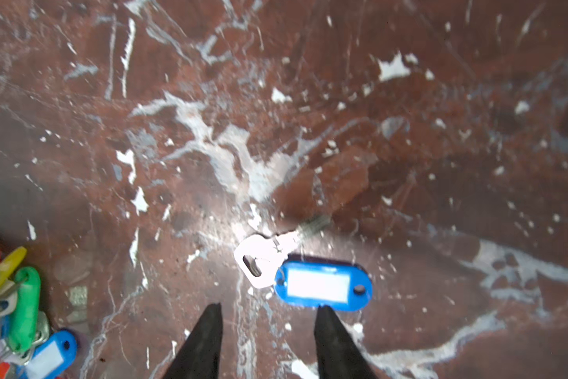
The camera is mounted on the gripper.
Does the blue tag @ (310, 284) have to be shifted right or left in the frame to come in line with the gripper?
left
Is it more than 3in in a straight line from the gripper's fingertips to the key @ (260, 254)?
no
